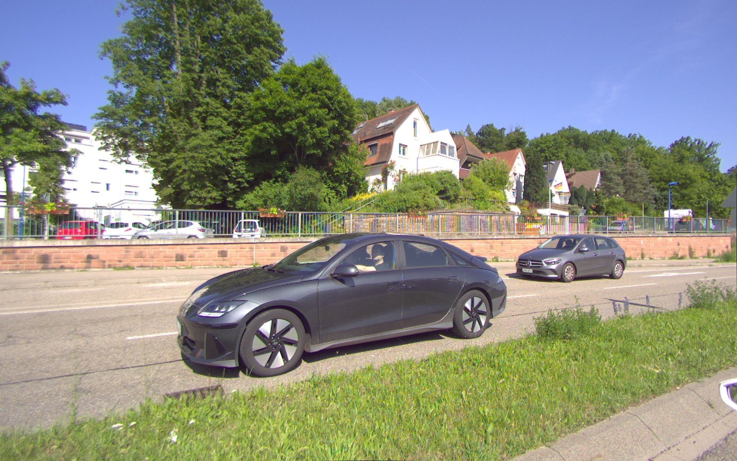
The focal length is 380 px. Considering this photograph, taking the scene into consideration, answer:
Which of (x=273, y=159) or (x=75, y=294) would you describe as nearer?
(x=75, y=294)

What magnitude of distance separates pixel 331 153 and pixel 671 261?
2222 centimetres

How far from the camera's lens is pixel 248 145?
26.8 meters

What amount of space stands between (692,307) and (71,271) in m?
15.1

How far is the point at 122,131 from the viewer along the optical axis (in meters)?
27.1

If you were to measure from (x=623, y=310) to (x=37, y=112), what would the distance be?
19100 millimetres

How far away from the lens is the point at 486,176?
34789 millimetres

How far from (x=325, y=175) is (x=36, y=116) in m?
18.0

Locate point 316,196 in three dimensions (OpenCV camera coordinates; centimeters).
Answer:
(-366, -239, 2531)

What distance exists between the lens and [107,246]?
12.6 meters

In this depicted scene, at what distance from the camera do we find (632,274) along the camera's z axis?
14.1 m

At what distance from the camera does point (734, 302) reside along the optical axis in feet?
23.8

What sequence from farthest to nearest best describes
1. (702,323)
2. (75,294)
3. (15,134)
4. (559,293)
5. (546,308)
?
(15,134)
(559,293)
(75,294)
(546,308)
(702,323)

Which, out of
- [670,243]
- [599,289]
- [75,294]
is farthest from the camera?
[670,243]

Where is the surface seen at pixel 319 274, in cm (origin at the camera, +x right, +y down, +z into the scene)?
(-59, 45, 433)

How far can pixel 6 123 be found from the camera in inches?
523

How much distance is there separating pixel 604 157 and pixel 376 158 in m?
57.4

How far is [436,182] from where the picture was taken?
26580mm

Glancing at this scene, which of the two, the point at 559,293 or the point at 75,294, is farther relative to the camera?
the point at 559,293

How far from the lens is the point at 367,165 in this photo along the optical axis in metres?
35.8

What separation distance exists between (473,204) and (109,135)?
27.0 meters

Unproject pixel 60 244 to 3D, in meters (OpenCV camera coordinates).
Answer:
(-9.82, 0.34, 11.94)

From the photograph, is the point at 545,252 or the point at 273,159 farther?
the point at 273,159
